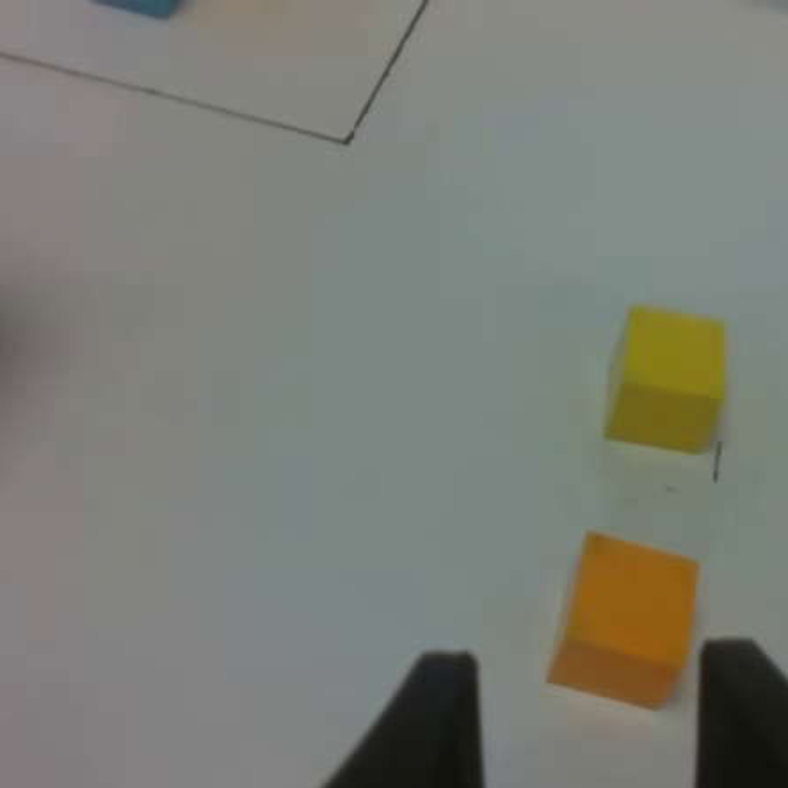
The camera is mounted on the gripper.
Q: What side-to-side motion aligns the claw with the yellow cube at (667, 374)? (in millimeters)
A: I'd say 55mm to the right.
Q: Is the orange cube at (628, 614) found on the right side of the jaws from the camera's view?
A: yes
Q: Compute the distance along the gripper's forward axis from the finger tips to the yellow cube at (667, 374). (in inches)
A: 12in from the fingertips.
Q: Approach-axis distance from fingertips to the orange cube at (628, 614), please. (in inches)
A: Roughly 8in.
